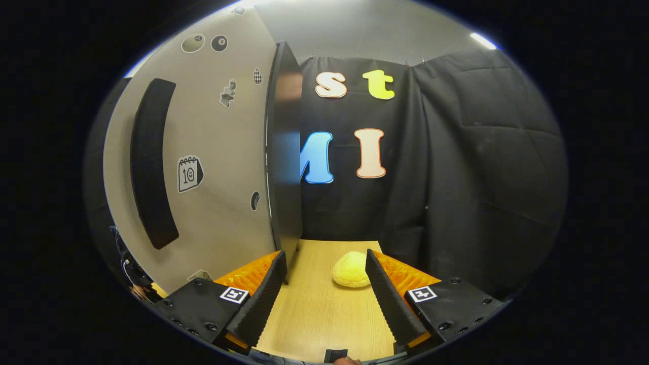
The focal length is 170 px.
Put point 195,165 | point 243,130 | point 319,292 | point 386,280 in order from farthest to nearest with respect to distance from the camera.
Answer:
1. point 319,292
2. point 243,130
3. point 195,165
4. point 386,280

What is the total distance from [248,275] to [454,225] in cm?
86.5

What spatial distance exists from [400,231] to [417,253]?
0.650 feet

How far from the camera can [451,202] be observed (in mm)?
625

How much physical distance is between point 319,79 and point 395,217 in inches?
40.29

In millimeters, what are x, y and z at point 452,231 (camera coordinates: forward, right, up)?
(599, 631, -255)

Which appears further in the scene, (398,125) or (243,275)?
(398,125)

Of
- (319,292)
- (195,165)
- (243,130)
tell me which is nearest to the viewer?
(195,165)

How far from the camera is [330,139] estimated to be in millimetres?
797

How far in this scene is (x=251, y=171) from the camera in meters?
0.295

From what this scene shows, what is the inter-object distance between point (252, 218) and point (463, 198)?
2.740 ft

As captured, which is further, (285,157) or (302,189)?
(302,189)

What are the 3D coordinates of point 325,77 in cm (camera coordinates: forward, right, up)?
(76.1, -0.5, 73.5)

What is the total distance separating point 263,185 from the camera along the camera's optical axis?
0.356 meters

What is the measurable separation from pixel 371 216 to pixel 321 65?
1.112 metres

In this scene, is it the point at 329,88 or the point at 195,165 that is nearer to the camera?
the point at 195,165

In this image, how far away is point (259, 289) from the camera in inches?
2.96

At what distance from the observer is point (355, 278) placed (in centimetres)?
43.6

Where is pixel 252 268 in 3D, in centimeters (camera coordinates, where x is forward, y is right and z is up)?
(10.2, -5.7, -7.3)

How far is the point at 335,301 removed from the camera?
376 mm

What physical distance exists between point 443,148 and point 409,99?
0.397 metres

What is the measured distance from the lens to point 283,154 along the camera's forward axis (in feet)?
1.435

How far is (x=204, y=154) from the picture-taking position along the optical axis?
0.156m
